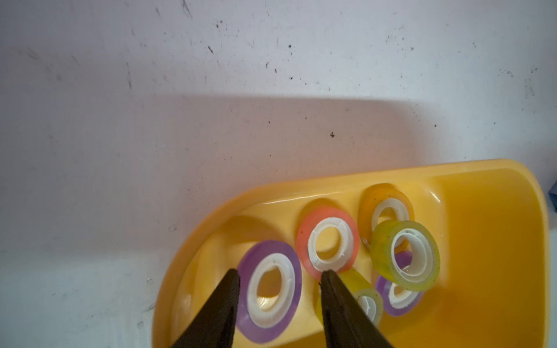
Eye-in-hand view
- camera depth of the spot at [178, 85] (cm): 12.6
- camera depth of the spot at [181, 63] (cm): 12.6
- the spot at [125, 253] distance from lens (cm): 11.9
